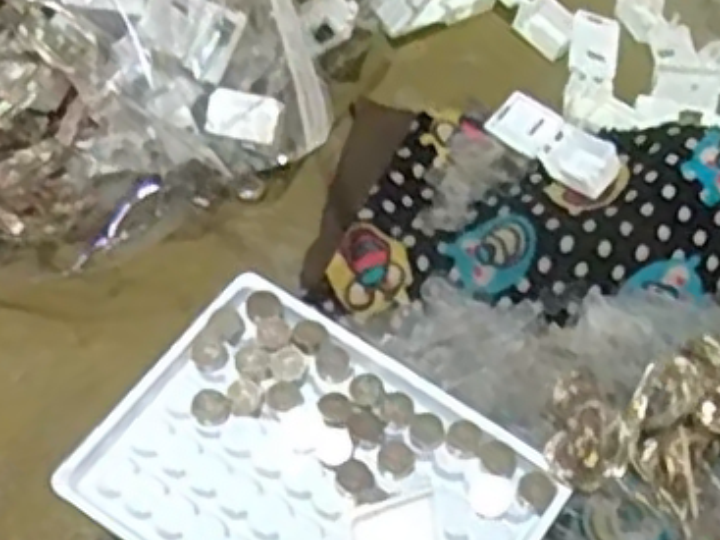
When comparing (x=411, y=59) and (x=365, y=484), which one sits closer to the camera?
(x=365, y=484)

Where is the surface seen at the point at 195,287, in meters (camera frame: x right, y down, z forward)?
(-0.058, 0.006, 0.397)

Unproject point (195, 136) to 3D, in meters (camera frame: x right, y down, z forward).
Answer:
(-0.055, -0.045, 0.382)

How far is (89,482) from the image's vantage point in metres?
0.341

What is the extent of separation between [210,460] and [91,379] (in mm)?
55

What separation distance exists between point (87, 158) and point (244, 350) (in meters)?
0.082

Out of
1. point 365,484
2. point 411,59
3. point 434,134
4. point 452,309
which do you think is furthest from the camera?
point 411,59

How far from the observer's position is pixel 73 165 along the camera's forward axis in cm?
37.4

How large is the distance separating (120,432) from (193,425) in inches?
0.87

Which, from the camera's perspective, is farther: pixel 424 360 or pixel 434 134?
pixel 434 134

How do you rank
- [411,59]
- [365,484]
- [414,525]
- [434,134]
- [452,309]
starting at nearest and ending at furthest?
[414,525] → [365,484] → [452,309] → [434,134] → [411,59]

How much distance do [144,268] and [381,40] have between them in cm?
14.4

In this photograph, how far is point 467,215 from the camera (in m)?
0.408

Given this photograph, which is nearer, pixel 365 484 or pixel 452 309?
pixel 365 484

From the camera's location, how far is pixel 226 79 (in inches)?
15.76

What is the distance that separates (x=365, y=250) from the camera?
38.4 centimetres

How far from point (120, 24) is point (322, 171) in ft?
0.299

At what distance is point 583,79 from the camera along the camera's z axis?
0.453m

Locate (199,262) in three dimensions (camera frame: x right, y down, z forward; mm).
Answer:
(-57, -3, 403)

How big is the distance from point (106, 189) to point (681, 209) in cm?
19.6

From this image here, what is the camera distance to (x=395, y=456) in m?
0.347

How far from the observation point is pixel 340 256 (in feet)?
1.246

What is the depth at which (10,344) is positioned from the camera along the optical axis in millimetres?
380
